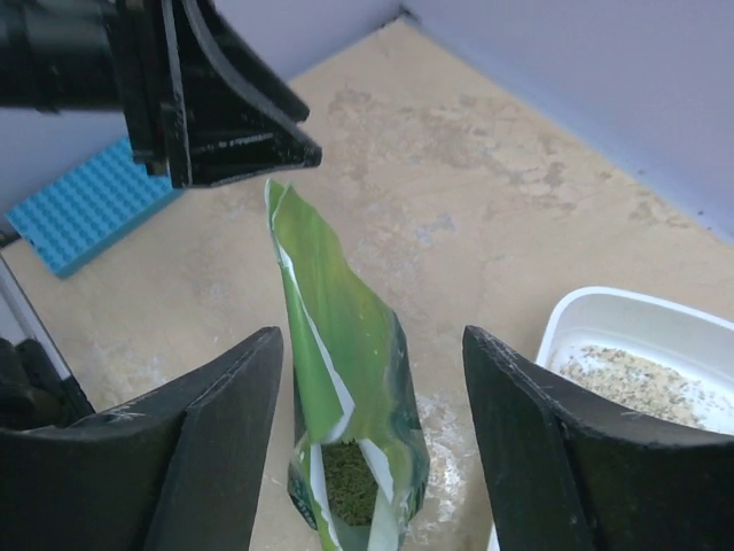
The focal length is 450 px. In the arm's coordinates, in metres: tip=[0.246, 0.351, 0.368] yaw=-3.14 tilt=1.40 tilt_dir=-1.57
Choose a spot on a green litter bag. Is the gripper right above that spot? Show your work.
Green litter bag: pixel (352, 398)
Spot straight below the gripper: (380, 475)
Offset right in the picture ≈ -0.012 m
Offset up in the picture ≈ 0.003 m
Picture right, in the arm's axes = (cos(yaw), sin(yaw)) = (cos(-3.14), sin(-3.14)) = (-1.000, -0.002)
Picture up, in the arm's axes = (-sin(yaw), cos(yaw)) = (0.002, -1.000)
Move = offset right × picture right + offset up × picture up = -0.012 × (-1.000, -0.002) + 0.003 × (0.002, -1.000) = (0.012, -0.003) m
New position = tip + move = (0.246, 0.351) + (0.012, -0.003) = (0.258, 0.348) m
Distance to move = √(0.012² + (-0.003)²) = 0.012 m
Lined up (within 0.02 m)? 0.012 < 0.02, so yes
